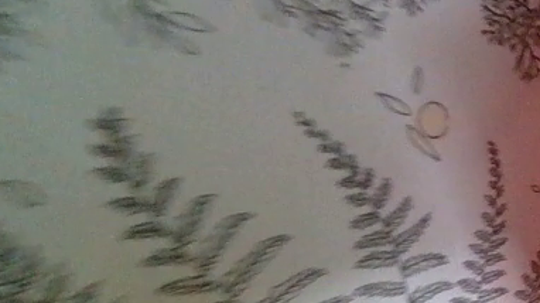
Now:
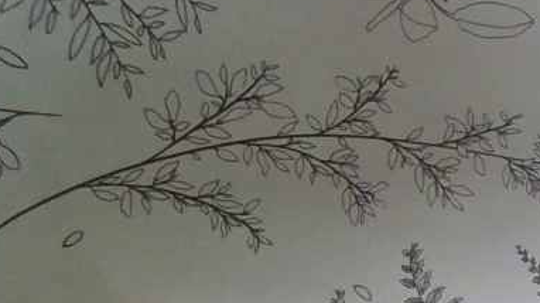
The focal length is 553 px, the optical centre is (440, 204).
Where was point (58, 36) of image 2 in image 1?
out of view
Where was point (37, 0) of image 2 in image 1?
out of view
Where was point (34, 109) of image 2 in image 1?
out of view
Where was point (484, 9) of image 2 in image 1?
out of view
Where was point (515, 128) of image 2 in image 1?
out of view
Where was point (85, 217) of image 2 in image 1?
out of view
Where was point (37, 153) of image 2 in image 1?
out of view
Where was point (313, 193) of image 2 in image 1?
out of view
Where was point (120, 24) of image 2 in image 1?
out of view
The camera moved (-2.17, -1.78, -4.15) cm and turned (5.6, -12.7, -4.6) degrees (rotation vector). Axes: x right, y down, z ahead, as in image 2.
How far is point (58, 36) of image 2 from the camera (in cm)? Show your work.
Match in image 1: out of view, so can't triangulate
Estimated depth ≈ 9.9 cm
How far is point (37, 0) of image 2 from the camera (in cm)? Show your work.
Match in image 1: out of view, so can't triangulate
Estimated depth ≈ 9.7 cm
